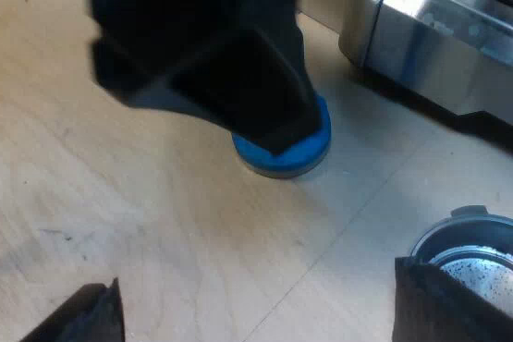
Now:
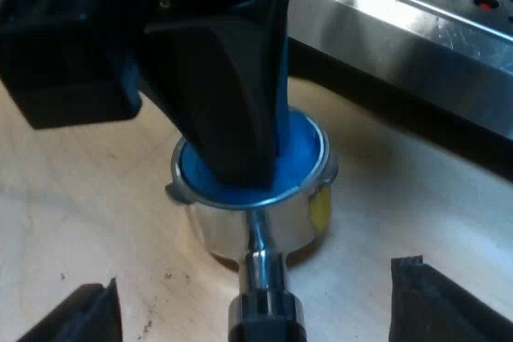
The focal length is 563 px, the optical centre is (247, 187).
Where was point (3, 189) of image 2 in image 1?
[201, 282]
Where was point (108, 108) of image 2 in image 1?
moved
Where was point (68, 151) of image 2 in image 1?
[256, 236]
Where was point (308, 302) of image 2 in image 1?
out of view
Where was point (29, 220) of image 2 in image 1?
[231, 320]
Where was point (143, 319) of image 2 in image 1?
out of view
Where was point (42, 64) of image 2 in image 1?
moved
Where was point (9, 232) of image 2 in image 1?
[215, 333]
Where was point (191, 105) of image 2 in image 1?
moved
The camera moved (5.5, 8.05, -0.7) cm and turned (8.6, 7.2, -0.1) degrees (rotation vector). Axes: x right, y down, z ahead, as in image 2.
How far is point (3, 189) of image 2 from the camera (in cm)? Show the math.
Match in image 1: (201, 282)
Lens distortion: small
With the camera's turn undone = (201, 282) rotated by (-8.6, -7.2, 0.1) degrees = (125, 375)
Shift in y = 375 - 189 = 186 px
Pixels from centre = 375 - 187 = 188 px
Depth = (focal length * move down - pixels from centre * move ahead) / shift = (563 * 8.05 - 188 * (-0.7)) / 186 = (4532.15 - (-131.6)) / 186 = 4663.75 / 186 = 25.1 cm
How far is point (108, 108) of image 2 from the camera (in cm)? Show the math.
Match in image 1: it moved, so can't triangulate
Depth by eye ≈ 10.6 cm
